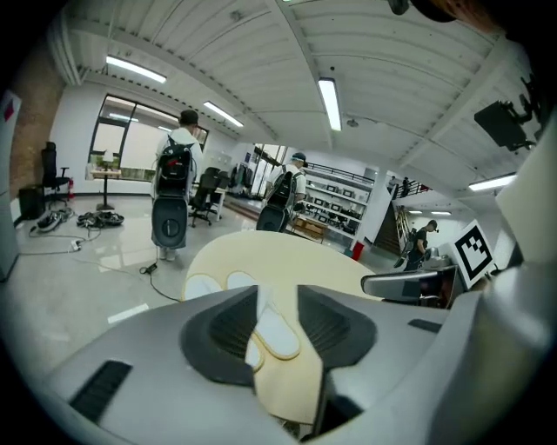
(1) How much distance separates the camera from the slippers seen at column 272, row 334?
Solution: From the viewpoint of this photo, the slippers seen at column 272, row 334 is 22.9 centimetres away.
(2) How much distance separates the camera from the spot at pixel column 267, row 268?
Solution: From the viewpoint of this photo, the spot at pixel column 267, row 268 is 49.5 centimetres away.
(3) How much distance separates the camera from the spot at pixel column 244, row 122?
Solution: From the viewpoint of this photo, the spot at pixel column 244, row 122 is 340.9 centimetres away.
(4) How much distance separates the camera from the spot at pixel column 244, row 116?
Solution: From the viewpoint of this photo, the spot at pixel column 244, row 116 is 285.2 centimetres away.
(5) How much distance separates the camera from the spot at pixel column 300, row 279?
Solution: From the viewpoint of this photo, the spot at pixel column 300, row 279 is 48.2 centimetres away.
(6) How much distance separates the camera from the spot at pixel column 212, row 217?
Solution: From the viewpoint of this photo, the spot at pixel column 212, row 217 is 300.7 centimetres away.
